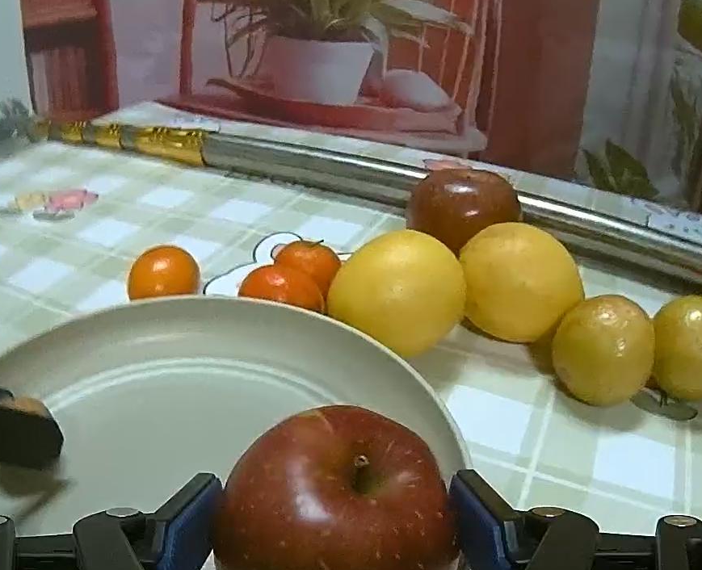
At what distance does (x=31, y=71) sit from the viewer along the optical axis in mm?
858

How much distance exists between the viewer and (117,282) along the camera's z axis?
1.058 feet

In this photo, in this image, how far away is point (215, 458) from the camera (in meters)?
0.212

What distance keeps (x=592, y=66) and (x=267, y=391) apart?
1.870ft

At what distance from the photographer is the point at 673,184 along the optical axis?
0.643 metres

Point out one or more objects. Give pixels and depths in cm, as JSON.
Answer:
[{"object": "red apple", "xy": [336, 509], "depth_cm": 11.6}]

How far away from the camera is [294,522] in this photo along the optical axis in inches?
4.47

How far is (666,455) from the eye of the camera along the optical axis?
0.223 meters

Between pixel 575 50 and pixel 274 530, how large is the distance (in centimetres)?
65.5

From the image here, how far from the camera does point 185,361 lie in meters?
0.253

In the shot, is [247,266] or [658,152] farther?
[658,152]

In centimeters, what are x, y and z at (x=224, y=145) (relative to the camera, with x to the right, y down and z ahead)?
(-9.7, -11.0, 45.9)

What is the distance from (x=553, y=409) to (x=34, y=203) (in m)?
0.391

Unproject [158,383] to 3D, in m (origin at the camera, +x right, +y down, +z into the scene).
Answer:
(-0.081, 0.040, 0.243)

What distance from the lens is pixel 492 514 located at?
0.107 meters

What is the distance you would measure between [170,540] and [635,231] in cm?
33.3

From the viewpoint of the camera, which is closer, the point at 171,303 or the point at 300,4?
the point at 171,303

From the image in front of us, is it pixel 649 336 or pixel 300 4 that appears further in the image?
pixel 300 4
